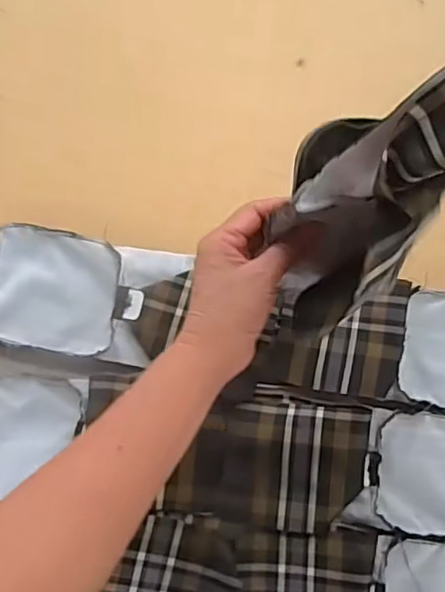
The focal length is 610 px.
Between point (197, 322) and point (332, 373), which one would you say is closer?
point (197, 322)

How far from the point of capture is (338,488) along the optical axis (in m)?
0.560

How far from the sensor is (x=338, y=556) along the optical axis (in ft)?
1.819

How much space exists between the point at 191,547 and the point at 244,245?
29.3 centimetres

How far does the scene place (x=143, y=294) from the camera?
22.85 inches

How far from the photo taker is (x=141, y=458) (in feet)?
1.196

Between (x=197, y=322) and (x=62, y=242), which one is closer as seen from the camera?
(x=197, y=322)

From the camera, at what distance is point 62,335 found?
1.895 feet

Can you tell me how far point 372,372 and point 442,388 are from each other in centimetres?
7.7

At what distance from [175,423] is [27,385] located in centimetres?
23.8

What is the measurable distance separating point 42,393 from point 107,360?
0.213 feet

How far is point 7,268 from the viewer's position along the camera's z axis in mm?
586

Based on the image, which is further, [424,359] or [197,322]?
[424,359]

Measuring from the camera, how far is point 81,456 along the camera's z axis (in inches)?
13.72

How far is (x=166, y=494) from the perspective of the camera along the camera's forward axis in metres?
0.571

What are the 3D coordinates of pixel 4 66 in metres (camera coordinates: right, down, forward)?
(-0.224, -0.237, 0.633)

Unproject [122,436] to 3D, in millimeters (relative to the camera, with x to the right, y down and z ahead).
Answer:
(-58, 82, 362)

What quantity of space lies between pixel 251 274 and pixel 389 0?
41.2cm

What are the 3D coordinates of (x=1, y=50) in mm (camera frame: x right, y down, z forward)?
(-228, -255, 635)

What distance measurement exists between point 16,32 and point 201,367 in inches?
17.86

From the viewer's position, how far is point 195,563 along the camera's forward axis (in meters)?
0.554
